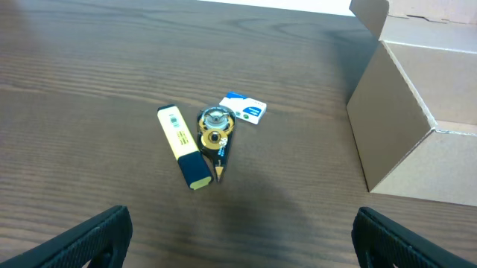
how far away is the yellow highlighter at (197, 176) from the camera in this shot
Reply in plain English.
Depth: 0.233 m.
how far away is the cardboard box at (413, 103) from the camera in this shot
Reply in plain English.
Depth: 0.200 m.
Across and up/down, how far is the cardboard box from where the TCP is pointing? Reply in plain English.
Translate 0.145 m to the right and 0.008 m up.
Tell me the sideways offset of the yellow highlighter relative to the end effector. Reply in plain English.
0.040 m to the left, approximately.
